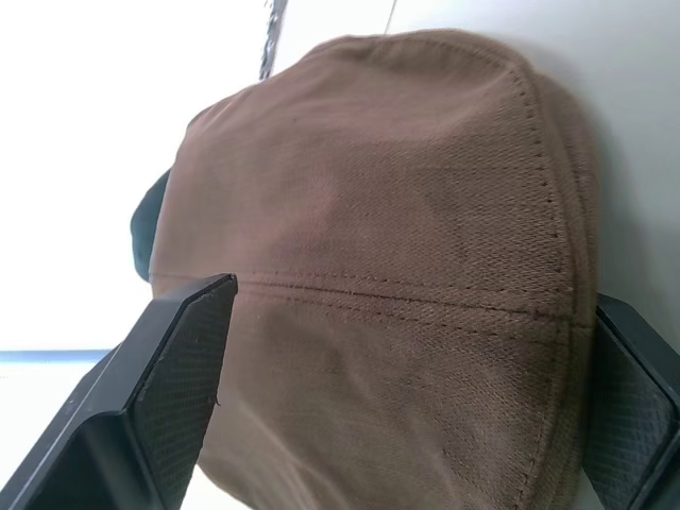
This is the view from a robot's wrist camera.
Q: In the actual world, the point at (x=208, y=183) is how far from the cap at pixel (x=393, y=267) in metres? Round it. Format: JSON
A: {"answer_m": 0.11}
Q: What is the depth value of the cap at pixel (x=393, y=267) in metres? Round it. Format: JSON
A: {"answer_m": 0.09}
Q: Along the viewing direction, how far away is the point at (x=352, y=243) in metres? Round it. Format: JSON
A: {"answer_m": 0.10}
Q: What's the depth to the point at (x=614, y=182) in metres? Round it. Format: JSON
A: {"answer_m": 0.08}
